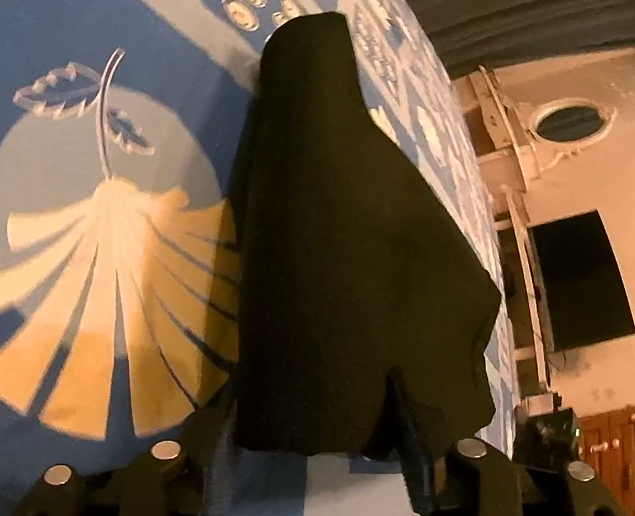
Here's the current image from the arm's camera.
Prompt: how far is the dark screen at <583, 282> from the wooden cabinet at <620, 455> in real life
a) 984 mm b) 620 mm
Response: a) 984 mm

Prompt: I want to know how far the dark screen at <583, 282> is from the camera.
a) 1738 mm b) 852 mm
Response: a) 1738 mm

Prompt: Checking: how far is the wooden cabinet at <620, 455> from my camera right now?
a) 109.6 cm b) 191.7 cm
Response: a) 109.6 cm

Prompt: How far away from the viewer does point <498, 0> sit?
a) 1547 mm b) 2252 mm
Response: b) 2252 mm

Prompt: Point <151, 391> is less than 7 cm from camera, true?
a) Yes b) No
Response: b) No

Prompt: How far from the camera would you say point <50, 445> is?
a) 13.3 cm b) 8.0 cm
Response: b) 8.0 cm

